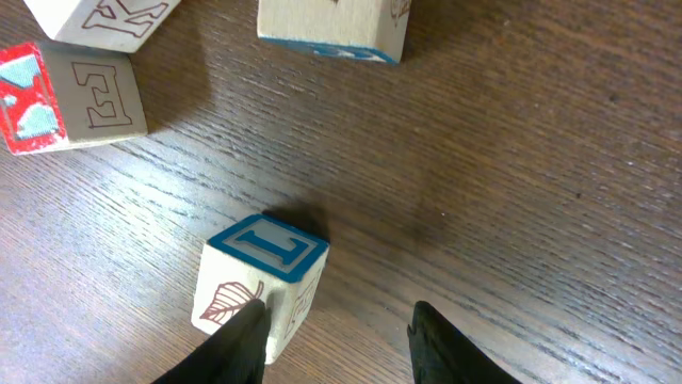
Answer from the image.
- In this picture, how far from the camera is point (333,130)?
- approx. 4.3 inches
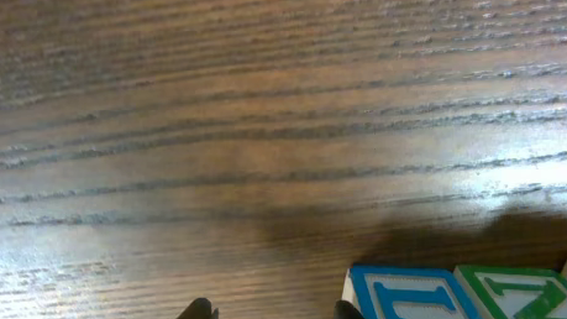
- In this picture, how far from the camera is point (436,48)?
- approx. 3.6 inches
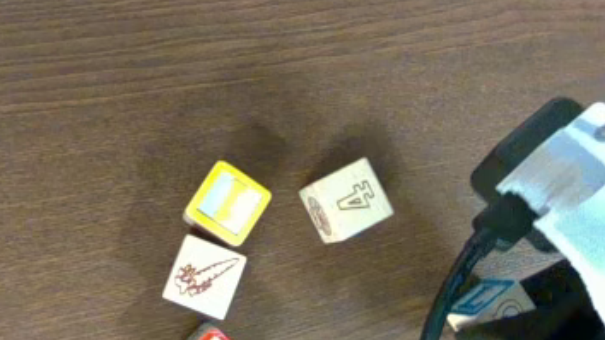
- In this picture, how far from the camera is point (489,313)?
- approx. 11.0 inches
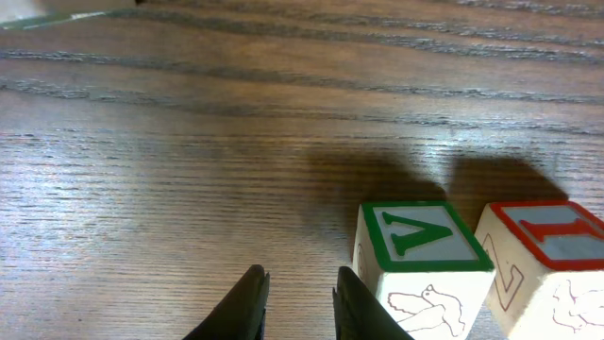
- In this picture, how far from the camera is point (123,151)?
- approx. 3.5 inches
